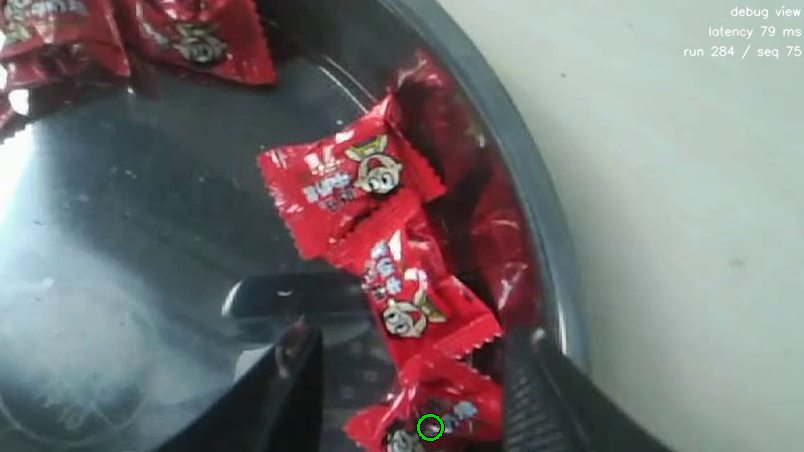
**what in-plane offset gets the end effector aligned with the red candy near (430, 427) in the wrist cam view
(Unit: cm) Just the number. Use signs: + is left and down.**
[-0.3, 2.9]

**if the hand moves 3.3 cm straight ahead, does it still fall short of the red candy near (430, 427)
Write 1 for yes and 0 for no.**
0

